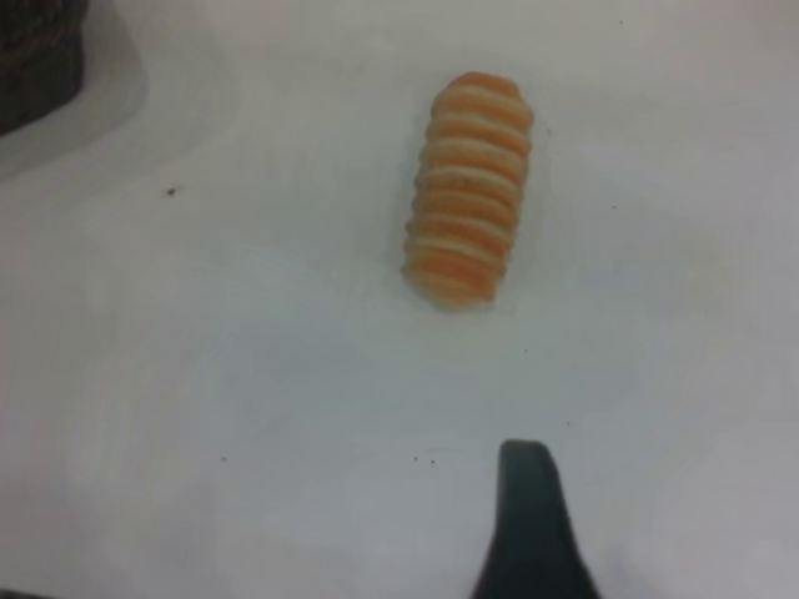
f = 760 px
<question>Where along the depth axis is the basket, counting from the camera?</question>
<answer>Roughly 44.8 cm.</answer>
<question>The bread width?</question>
<answer>Roughly 6.2 cm.</answer>
<question>How far into the scene is the bread, counting from the camera?</question>
<answer>Roughly 43.0 cm.</answer>
<question>how long the bread is?</question>
<answer>Roughly 14.4 cm.</answer>
<question>Estimate the true distance between the bread @ x=468, y=187 and the basket @ x=38, y=56.</question>
<answer>Roughly 26.3 cm.</answer>
